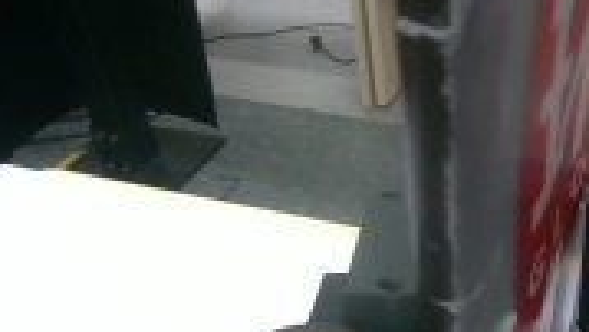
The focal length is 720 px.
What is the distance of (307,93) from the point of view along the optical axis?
186.7 centimetres

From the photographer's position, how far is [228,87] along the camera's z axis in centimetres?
195.9

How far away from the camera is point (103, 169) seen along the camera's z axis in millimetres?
1641

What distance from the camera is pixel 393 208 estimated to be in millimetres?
94

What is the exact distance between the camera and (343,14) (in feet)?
7.33

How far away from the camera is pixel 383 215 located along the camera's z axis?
0.09 meters

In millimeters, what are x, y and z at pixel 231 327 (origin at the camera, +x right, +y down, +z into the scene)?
(-31, 85, 390)

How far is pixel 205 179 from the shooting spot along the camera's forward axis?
161.4 cm

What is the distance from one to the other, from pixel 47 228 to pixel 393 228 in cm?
43.1

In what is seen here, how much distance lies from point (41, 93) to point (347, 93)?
68.3 centimetres

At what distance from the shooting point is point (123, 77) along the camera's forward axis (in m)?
1.56

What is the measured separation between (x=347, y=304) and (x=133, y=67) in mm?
1523

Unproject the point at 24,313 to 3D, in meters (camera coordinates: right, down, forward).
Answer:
(-0.143, 0.081, 0.425)

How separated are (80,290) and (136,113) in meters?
1.21

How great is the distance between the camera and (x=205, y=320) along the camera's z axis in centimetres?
39.8

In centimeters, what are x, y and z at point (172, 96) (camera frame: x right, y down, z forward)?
(-24.1, -14.2, 157.4)
